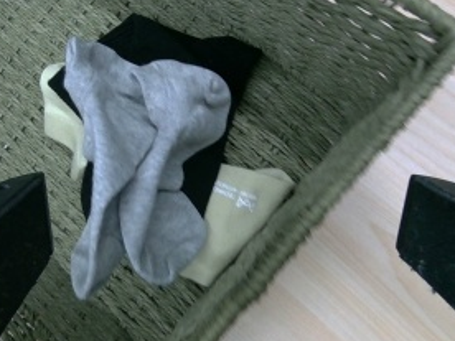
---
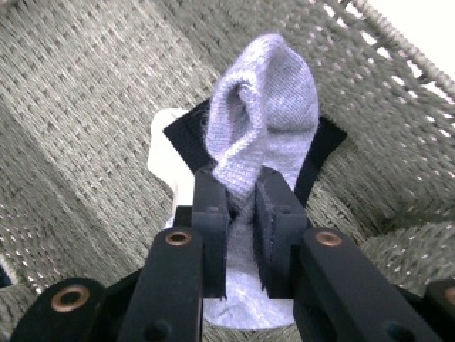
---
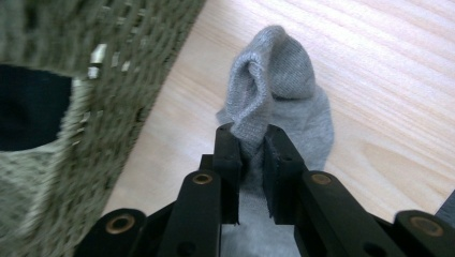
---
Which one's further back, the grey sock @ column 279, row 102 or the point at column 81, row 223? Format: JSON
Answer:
{"result": "point at column 81, row 223"}
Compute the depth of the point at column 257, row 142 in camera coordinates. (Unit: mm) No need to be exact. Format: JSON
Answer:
{"result_mm": 97}
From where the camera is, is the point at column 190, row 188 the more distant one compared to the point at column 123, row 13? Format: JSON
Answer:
{"result": false}
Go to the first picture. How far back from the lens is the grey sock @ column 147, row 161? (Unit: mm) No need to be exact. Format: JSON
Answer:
{"result_mm": 192}
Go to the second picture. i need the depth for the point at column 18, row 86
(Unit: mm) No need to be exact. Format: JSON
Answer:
{"result_mm": 274}
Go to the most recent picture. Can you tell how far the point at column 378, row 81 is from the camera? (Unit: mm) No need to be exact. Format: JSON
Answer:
{"result_mm": 139}
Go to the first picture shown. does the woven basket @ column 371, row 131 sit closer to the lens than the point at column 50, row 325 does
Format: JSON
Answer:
{"result": true}
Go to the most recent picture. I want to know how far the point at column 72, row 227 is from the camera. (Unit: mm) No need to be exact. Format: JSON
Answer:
{"result_mm": 146}
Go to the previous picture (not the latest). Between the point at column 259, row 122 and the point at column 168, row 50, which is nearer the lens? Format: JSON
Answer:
{"result": "point at column 259, row 122"}
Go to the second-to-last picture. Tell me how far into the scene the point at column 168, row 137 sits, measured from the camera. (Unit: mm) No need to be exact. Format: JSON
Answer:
{"result_mm": 235}
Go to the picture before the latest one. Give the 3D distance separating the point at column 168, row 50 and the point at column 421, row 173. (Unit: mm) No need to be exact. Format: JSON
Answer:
{"result_mm": 222}
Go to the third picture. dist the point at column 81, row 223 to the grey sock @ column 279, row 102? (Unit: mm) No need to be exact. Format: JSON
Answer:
{"result_mm": 151}
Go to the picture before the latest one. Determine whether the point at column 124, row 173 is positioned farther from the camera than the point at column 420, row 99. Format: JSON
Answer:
{"result": true}
